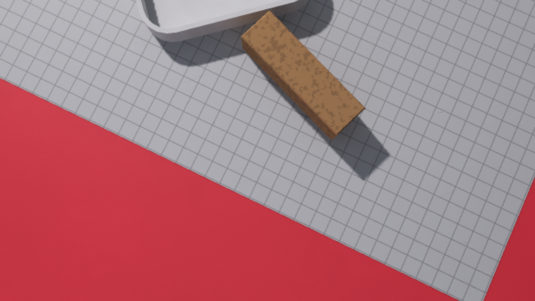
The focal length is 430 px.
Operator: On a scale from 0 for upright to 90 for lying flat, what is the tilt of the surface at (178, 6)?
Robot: About 90°.
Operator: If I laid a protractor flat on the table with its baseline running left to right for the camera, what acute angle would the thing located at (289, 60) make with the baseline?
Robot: About 47°.
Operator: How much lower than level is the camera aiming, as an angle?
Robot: About 84°.
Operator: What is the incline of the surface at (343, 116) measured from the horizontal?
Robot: About 0°.
